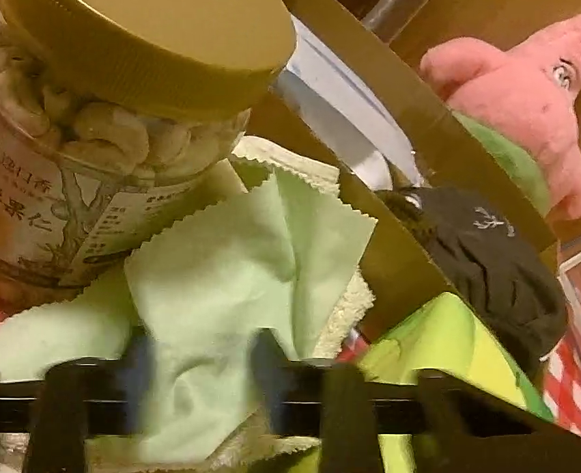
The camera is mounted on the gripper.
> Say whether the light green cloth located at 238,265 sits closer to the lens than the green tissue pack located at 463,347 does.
Yes
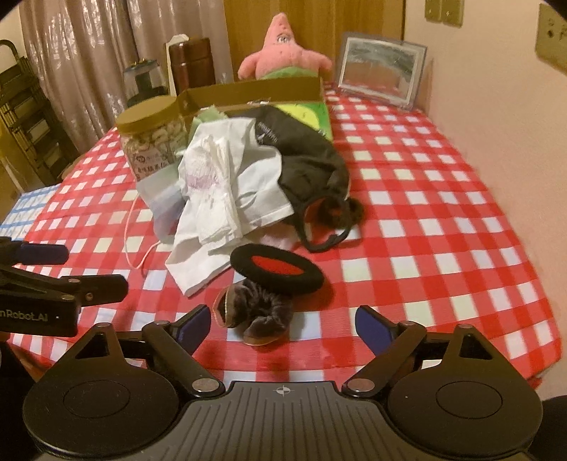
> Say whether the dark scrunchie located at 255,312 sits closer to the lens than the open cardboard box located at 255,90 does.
Yes
